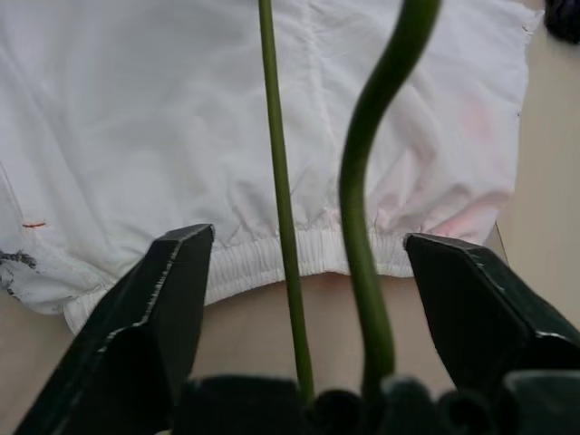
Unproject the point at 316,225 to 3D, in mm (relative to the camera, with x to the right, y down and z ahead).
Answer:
(16, 5, 211)

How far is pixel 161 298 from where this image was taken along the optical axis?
0.062m

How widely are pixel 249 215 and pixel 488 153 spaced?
21.4 centimetres

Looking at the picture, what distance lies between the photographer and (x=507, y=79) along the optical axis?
33.6 centimetres

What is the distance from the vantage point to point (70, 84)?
7.71 inches

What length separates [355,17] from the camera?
0.282 meters

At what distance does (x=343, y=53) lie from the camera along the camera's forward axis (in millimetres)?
270

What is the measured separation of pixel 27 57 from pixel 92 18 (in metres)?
0.046

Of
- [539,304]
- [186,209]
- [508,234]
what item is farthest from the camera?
[508,234]

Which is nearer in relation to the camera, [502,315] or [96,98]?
[502,315]

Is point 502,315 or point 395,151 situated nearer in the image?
point 502,315

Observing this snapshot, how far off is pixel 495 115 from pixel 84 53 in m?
0.309

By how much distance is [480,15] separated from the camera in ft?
1.142

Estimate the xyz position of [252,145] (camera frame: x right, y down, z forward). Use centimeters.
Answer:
(-2.3, -4.4, 22.2)

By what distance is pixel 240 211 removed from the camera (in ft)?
0.660

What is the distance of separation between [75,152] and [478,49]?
34.2cm

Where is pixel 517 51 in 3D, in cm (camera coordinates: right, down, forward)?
(23.5, -17.2, 37.0)

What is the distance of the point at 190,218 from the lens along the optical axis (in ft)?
0.634

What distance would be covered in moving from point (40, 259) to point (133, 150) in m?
0.075

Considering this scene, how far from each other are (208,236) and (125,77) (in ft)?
0.525

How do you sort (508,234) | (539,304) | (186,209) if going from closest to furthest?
(539,304)
(186,209)
(508,234)

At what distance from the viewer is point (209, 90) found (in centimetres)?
22.7
